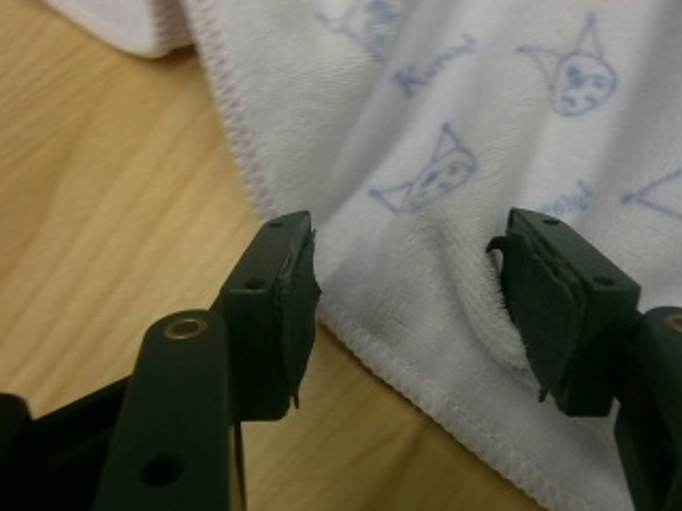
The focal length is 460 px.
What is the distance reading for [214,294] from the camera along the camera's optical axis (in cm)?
12.0

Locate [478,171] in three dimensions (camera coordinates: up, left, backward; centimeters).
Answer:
(2.0, -3.3, -10.8)

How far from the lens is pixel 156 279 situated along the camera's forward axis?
12.5cm

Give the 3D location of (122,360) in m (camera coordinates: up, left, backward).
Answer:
(-0.026, 0.054, -0.119)

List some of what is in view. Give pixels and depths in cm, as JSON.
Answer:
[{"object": "stitched hem", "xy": [406, 373], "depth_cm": 9.8}]

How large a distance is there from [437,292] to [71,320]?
0.095m

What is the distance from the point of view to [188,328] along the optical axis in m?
0.075

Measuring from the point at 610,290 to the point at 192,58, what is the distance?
0.138 m

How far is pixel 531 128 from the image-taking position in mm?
114

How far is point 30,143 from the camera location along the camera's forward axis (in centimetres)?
14.8

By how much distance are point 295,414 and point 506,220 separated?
0.215 ft

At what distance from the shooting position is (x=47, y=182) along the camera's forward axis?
142 mm

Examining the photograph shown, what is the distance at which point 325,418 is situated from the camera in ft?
0.347

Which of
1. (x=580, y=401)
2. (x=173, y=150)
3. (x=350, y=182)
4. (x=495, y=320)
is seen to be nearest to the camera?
(x=580, y=401)

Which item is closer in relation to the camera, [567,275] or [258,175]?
[567,275]

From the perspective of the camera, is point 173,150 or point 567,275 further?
point 173,150

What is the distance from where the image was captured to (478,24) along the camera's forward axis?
0.413 feet
